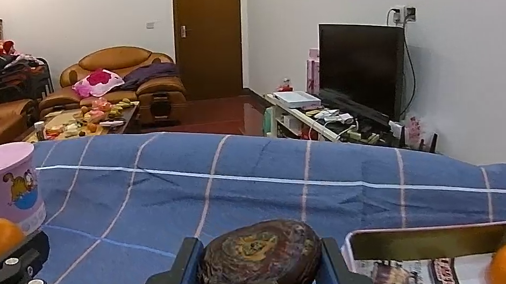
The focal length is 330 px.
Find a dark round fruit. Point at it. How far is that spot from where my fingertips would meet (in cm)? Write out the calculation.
Where the fingertips would meet: at (259, 252), depth: about 12.9 cm
Dark round fruit: at (257, 270), depth: about 9.6 cm
Forward = object depth - fingertip depth = 9.6 - 12.9 = -3.3 cm
Right of the fingertips: about -0.1 cm
Down from the fingertips: about -0.4 cm
Distance = sqrt(forward^2 + right^2 + down^2) = sqrt((-3.3)^2 + (-0.1)^2 + (-0.4)^2) = 3.3 cm
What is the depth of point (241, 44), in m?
4.269
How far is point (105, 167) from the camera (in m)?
0.354
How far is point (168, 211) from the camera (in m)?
0.312
